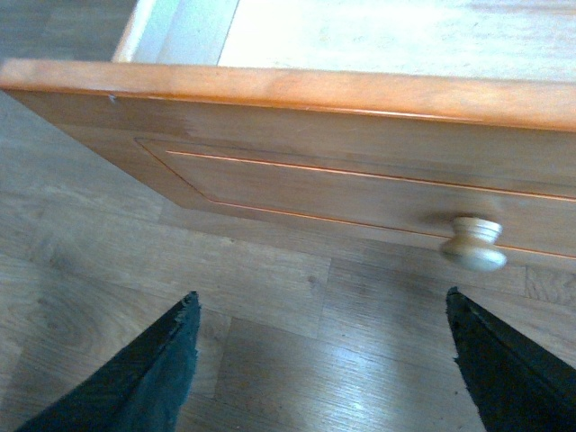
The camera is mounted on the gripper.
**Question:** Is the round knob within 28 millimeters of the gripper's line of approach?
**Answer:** no

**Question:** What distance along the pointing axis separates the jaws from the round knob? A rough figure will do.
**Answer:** Around 44 millimeters to go.

